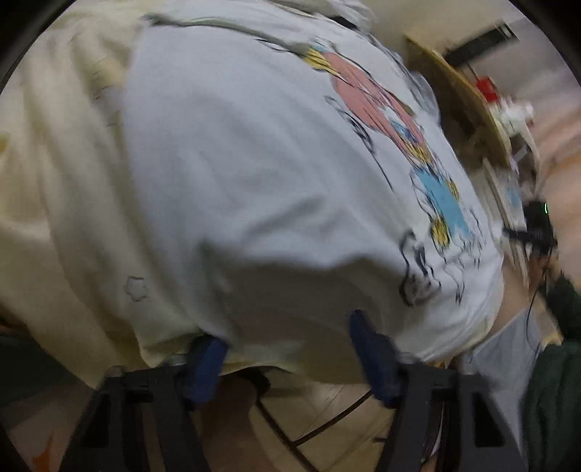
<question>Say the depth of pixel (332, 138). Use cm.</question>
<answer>Roughly 11.0 centimetres from the viewpoint.</answer>
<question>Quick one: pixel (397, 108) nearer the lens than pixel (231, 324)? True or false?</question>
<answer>False</answer>
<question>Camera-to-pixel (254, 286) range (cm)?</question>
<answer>8.1 centimetres, roughly.</answer>
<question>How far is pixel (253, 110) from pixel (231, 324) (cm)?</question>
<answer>Somewhere around 9.1 centimetres.</answer>
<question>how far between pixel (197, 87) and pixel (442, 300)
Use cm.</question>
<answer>approx 20.2 centimetres</answer>
